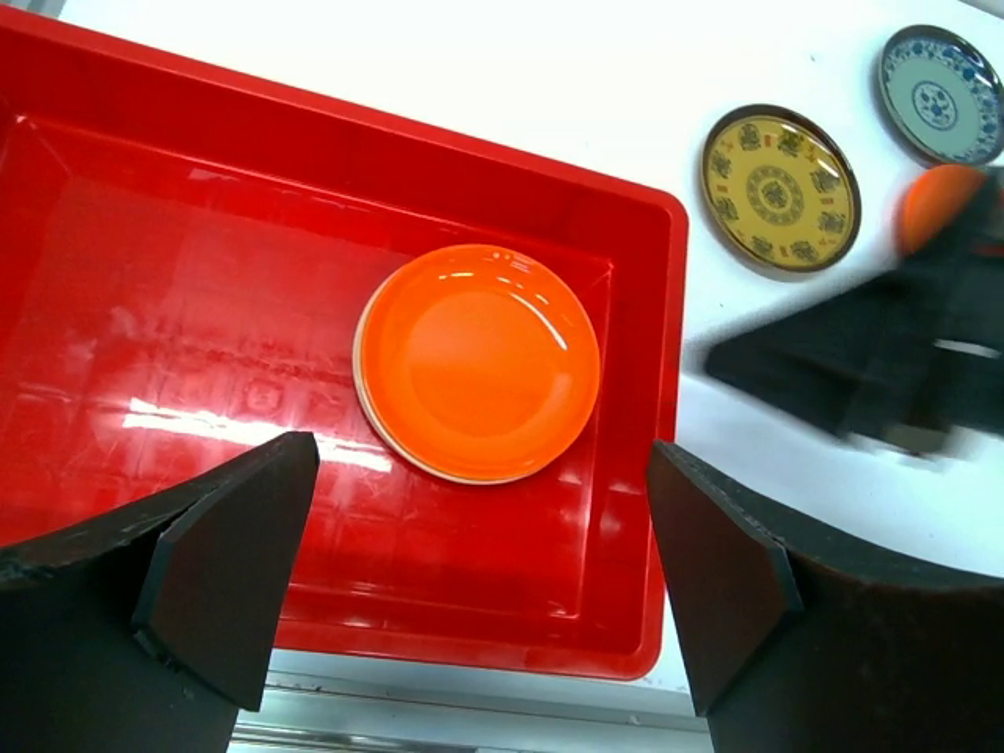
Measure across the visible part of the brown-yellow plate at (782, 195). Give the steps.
Physical span ≈ 15.0 cm
Edge pixels: (716, 124), (844, 253)
Span in the image = √((844 - 716)² + (253 - 124)²) = 182 px
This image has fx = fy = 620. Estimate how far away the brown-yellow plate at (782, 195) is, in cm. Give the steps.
Distance = focal length · physical span / span in the image = 620 · 15.0 / 182 = 51.1 cm
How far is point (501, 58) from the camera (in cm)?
47.6
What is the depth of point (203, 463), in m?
0.359
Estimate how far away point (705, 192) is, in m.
0.481
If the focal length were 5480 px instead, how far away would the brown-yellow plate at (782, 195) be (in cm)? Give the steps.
Distance = focal length · physical span / span in the image = 5480 · 15.0 / 182 = 451.6 cm
